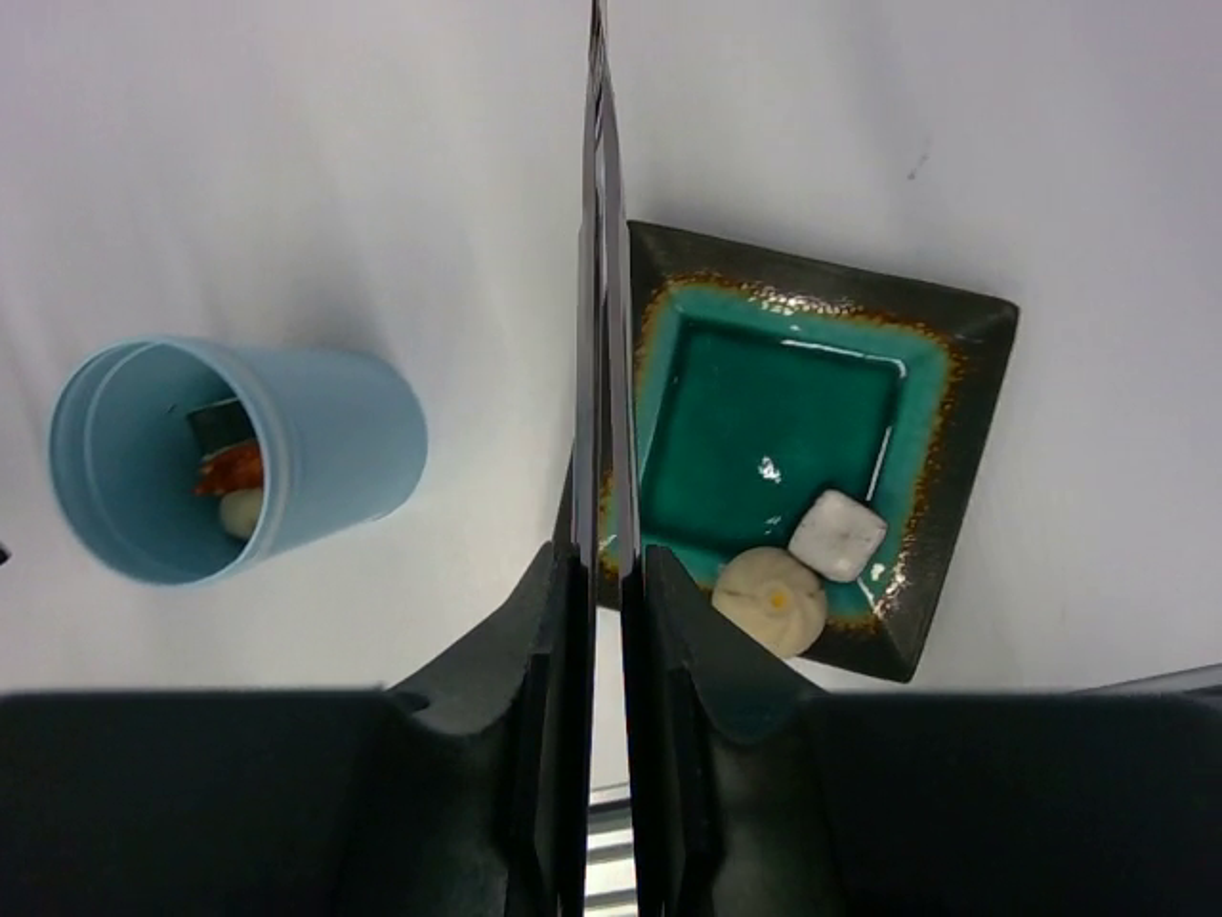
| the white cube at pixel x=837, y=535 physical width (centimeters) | 3.9 |
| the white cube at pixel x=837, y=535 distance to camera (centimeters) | 38.3 |
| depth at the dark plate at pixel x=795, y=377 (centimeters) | 40.1 |
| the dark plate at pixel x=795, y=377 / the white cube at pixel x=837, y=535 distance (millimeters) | 87 |
